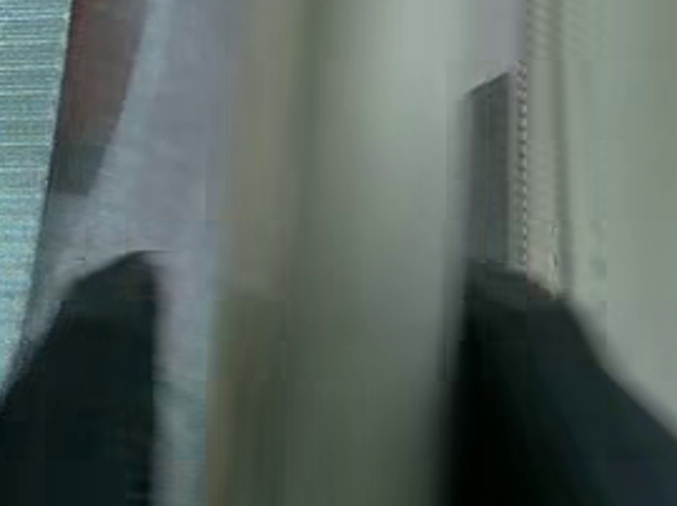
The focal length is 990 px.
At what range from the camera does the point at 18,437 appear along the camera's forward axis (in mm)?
67

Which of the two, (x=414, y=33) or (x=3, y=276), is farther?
(x=3, y=276)

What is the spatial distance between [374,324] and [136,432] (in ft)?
0.065

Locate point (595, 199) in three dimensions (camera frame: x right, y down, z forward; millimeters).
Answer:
(27, -6, 110)

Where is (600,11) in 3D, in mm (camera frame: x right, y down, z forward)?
(29, -27, 114)

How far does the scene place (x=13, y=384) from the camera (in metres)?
0.072

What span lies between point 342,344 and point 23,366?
0.079 ft

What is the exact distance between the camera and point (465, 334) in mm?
80

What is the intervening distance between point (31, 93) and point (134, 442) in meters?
0.067

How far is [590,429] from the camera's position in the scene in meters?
0.071

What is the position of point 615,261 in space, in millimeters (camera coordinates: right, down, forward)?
(29, 1, 110)

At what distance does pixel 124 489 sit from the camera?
65mm

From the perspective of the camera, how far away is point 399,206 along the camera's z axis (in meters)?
0.078

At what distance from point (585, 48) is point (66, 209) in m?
0.062

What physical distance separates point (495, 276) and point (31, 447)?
0.041 meters

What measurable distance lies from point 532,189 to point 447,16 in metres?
0.025

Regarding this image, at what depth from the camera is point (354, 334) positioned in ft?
0.250

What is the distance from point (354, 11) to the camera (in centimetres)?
8.2

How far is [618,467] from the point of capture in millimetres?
70
